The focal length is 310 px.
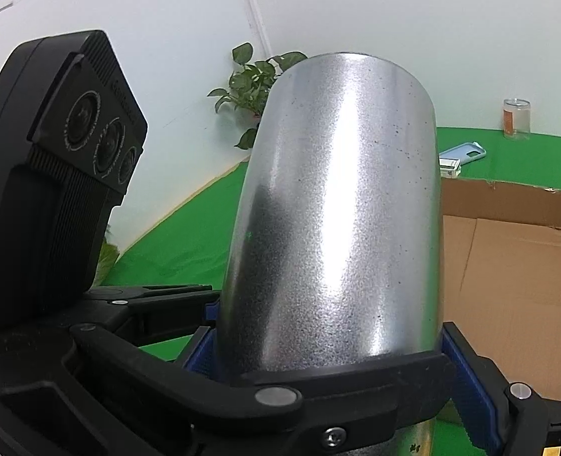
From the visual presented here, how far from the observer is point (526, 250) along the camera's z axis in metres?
0.340

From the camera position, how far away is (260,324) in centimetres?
8.8

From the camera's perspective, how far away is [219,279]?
1.796ft

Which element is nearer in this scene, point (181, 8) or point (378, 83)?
point (378, 83)

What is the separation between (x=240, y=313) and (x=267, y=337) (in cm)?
1.3

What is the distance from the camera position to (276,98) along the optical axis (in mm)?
128

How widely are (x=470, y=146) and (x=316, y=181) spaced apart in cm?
79.1

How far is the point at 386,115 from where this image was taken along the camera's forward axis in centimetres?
10.7

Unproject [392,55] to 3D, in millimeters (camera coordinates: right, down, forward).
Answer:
(341, -567, 837)

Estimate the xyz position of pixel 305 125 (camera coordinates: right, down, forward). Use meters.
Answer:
(0.009, -0.038, 0.110)

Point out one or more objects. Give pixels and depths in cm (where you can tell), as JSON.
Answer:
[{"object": "box", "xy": [525, 286], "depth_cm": 29.6}, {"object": "phone case", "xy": [466, 153], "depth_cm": 66.7}, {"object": "glass jar", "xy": [516, 118]}, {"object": "cup", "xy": [340, 236], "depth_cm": 9.1}]

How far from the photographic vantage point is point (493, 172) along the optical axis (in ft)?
1.860

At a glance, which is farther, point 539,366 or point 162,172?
point 162,172

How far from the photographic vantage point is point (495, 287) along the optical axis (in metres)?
0.317

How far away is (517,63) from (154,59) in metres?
1.094

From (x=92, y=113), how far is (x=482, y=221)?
0.519 meters

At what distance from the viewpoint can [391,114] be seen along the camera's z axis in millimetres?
107

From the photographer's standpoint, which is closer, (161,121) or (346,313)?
(346,313)
